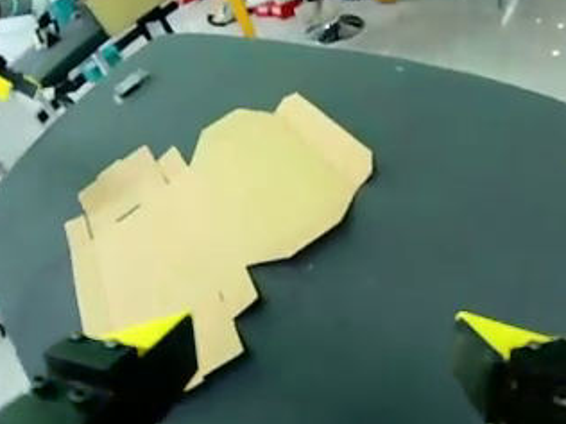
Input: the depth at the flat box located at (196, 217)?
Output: roughly 444 mm
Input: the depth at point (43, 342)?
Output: roughly 409 mm
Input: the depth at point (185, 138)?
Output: roughly 558 mm
